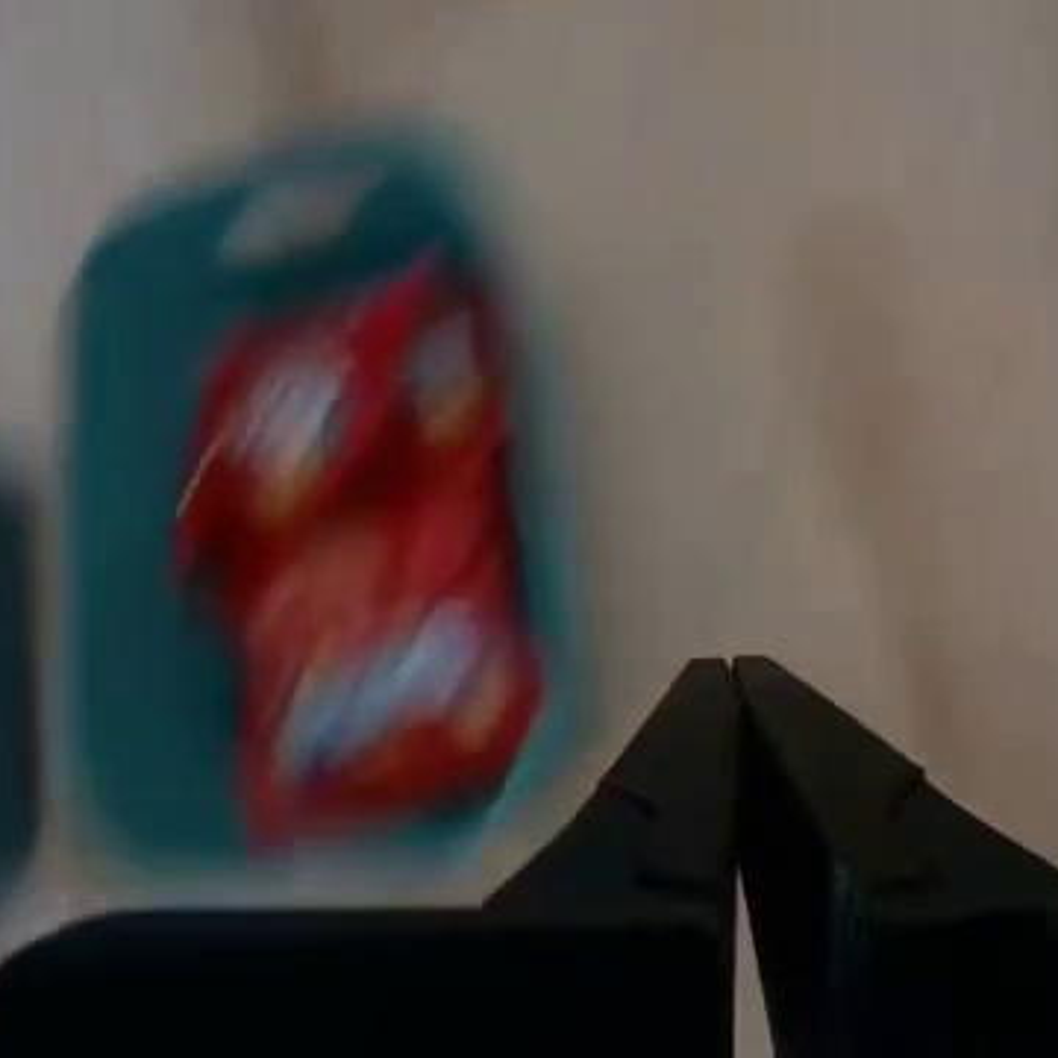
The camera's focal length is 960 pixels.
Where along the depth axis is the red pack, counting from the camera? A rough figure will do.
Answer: 203 mm
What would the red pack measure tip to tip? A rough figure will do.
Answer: 110 mm
